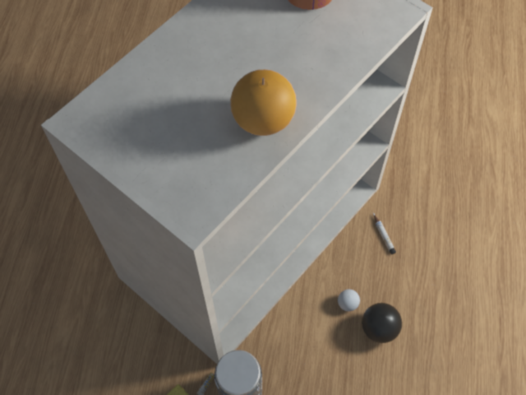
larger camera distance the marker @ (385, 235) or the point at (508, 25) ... the point at (508, 25)
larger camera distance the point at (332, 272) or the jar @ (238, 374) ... the point at (332, 272)
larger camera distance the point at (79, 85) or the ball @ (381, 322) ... the point at (79, 85)
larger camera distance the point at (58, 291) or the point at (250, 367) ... the point at (58, 291)
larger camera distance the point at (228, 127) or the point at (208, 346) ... the point at (208, 346)
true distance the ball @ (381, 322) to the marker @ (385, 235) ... 0.20 metres
